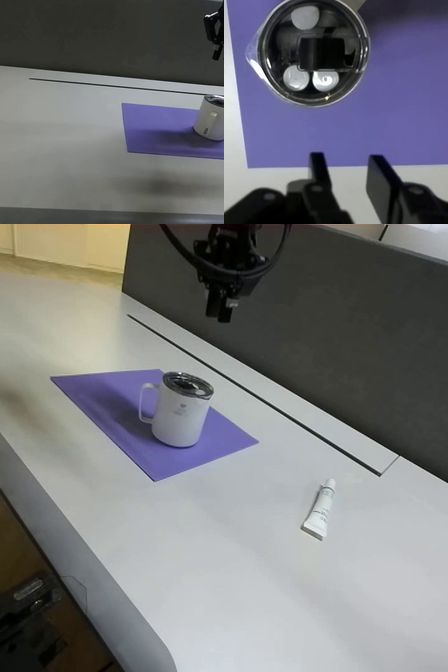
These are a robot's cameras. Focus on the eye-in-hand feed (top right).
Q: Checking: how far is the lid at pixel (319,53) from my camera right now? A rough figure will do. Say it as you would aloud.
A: Two hundred forty-eight millimetres
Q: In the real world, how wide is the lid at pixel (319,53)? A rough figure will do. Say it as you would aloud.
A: Eighty-four millimetres
